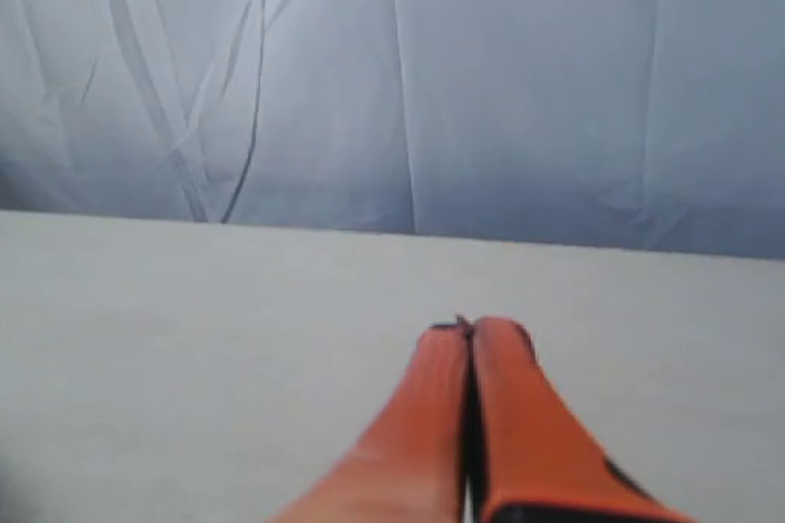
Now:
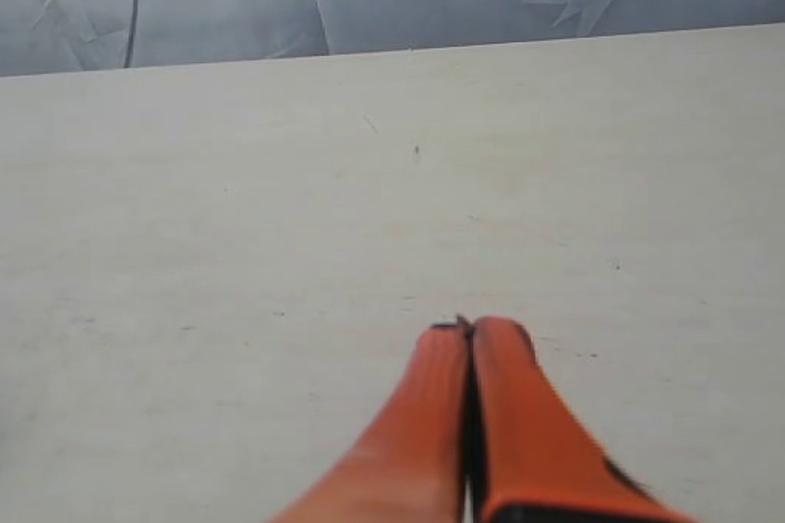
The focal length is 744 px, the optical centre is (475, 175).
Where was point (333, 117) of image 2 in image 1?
[417, 316]
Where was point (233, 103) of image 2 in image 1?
[327, 285]
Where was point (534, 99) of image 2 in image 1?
[606, 324]
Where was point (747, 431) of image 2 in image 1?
out of view
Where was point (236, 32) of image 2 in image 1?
[333, 196]
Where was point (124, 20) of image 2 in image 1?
[235, 173]
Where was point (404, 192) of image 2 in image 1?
hidden
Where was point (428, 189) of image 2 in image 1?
hidden
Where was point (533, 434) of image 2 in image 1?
on the gripper
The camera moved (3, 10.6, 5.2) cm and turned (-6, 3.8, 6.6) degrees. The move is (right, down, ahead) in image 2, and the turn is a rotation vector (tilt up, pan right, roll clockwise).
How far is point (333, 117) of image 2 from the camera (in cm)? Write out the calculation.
In image 1: (417, 316)
Lens distortion: small
Without the rotation = (417, 316) rotated by (6, -3.8, -6.6) degrees = (380, 246)
Parallax in y = 246 - 117 = 129 px
Pixels from centre = 246 - 175 = 71 px
Depth = (focal length * move down - pixels from centre * move ahead) / parallax = (744 * 10.6 - 71 * 5.2) / 129 = (7886.4 - 369.2) / 129 = 7517.2 / 129 = 58.3 cm
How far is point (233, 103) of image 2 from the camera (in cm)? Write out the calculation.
In image 1: (327, 285)
Lens distortion: small
Without the rotation = (327, 285) rotated by (6, -3.8, -6.6) degrees = (286, 227)
Parallax in y = 227 - 103 = 124 px
Pixels from centre = 227 - 175 = 52 px
Depth = (focal length * move down - pixels from centre * move ahead) / parallax = (744 * 10.6 - 52 * 5.2) / 124 = (7886.4 - 270.4) / 124 = 7616 / 124 = 61.4 cm
